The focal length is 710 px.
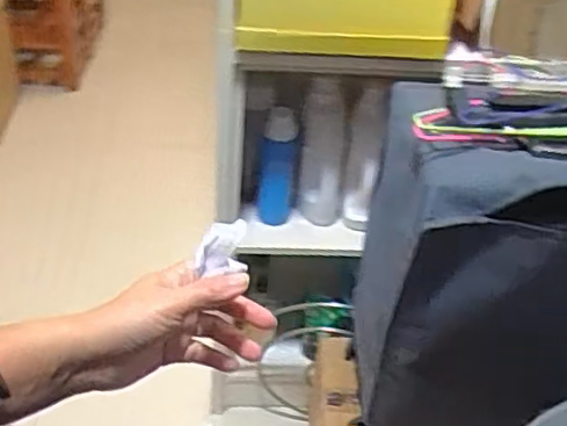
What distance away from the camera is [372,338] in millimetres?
1008

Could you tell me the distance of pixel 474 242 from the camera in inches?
33.47

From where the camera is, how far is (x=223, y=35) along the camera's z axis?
100.6 cm

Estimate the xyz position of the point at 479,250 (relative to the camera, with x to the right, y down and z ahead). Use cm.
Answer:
(23.4, 4.4, 86.0)

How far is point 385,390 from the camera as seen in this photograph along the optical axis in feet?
3.500

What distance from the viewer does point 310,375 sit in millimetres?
1498

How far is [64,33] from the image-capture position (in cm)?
236.7

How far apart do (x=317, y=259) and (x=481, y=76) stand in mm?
499

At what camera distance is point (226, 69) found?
1046 mm

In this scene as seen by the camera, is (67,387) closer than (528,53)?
Yes

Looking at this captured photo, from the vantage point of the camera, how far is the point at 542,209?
82.0 centimetres

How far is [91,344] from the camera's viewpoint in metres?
0.460

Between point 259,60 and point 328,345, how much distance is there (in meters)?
0.579

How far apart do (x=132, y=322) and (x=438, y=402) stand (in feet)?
2.259

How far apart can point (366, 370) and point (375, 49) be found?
0.467 m

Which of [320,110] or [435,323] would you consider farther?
[320,110]

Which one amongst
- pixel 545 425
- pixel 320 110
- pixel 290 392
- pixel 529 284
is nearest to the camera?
pixel 545 425

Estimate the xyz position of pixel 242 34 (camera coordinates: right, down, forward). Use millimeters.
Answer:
(-57, -250, 991)

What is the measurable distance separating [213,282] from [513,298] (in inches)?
20.61

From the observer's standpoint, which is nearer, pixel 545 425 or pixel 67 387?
pixel 67 387

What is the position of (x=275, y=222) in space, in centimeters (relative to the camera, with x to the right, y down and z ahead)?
(-1.6, 1.7, 135.8)

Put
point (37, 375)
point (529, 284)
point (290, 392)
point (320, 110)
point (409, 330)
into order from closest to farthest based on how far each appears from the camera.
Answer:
point (37, 375) → point (529, 284) → point (409, 330) → point (320, 110) → point (290, 392)

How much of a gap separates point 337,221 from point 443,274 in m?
0.474
